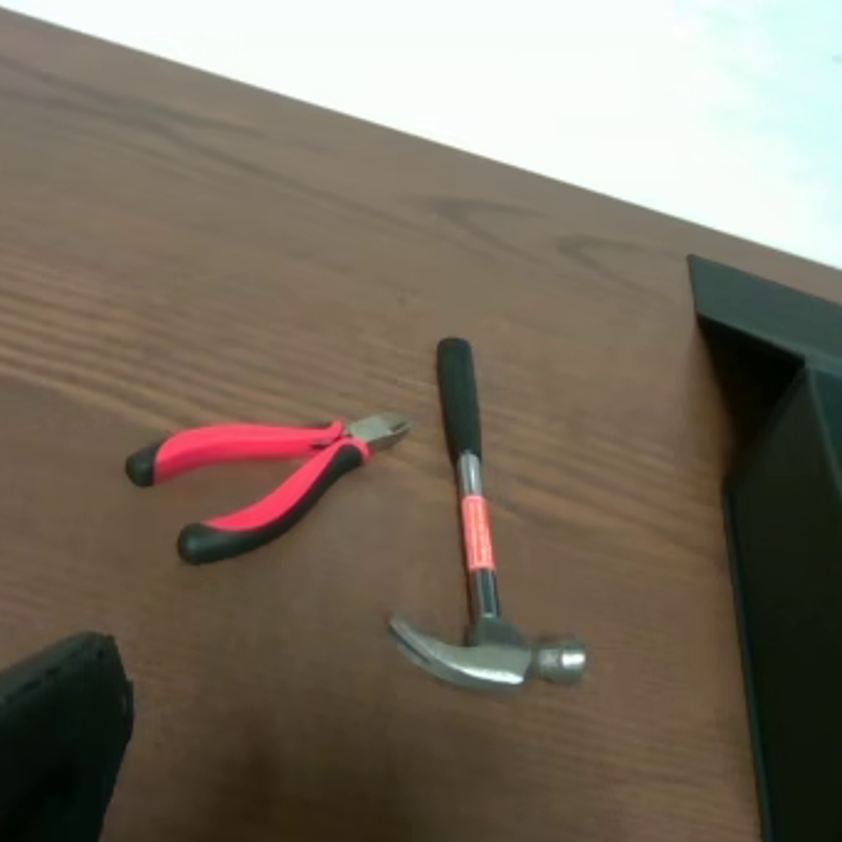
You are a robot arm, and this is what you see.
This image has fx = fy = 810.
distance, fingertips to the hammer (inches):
7.0
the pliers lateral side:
left
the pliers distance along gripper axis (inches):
8.1
